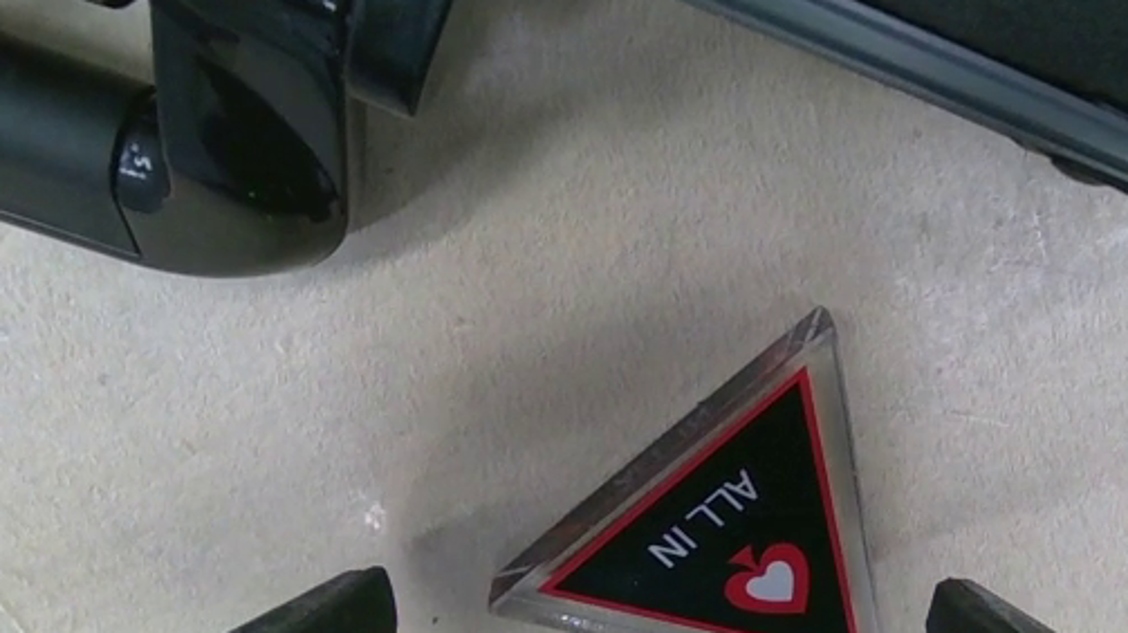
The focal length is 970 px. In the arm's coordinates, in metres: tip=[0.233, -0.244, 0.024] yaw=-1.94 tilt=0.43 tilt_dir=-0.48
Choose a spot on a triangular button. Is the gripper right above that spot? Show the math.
Triangular button: pixel (698, 564)
Where the gripper would land: (659, 564)
Offset right in the image ≈ 0.006 m
Offset up in the image ≈ 0.000 m
Image right, in the arm's axes = (cos(yaw), sin(yaw)) = (cos(-1.94), sin(-1.94)) = (-0.361, -0.933)
Image up, in the arm's axes = (-sin(yaw), cos(yaw)) = (0.933, -0.361)
Move = offset right × image right + offset up × image up = 0.006 × (-0.361, -0.933) + 0.000 × (0.933, -0.361) = (-0.002, -0.006) m
Goal = tip + move = (0.233, -0.244) + (-0.002, -0.006) = (0.231, -0.250) m
Distance to move = √((-0.002)² + (-0.006)²) = 0.006 m
Lined up (within 0.02 m)? 0.006 < 0.02, so yes
